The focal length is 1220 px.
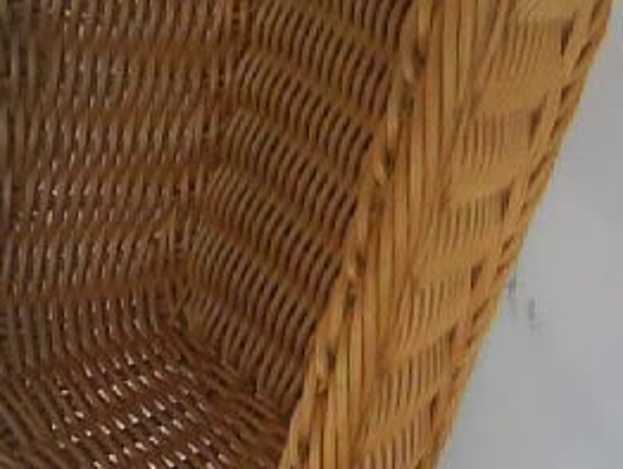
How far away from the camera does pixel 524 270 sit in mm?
318

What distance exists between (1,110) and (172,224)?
69 mm

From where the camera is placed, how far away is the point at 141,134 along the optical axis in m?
0.388

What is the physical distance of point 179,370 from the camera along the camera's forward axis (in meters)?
0.404

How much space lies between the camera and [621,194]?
11.58 inches

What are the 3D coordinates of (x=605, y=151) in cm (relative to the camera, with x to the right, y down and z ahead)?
(7.3, -2.1, 29.7)

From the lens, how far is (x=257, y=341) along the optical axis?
393 millimetres

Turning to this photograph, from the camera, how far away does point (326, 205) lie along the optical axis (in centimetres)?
36.7

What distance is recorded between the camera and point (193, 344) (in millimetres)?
413

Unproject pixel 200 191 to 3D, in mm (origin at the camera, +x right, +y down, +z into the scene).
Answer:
(-36, -14, 405)

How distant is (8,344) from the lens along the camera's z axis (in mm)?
387

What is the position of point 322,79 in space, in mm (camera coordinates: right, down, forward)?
(3, -46, 365)

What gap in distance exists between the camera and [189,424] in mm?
386

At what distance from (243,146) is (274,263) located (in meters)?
0.039
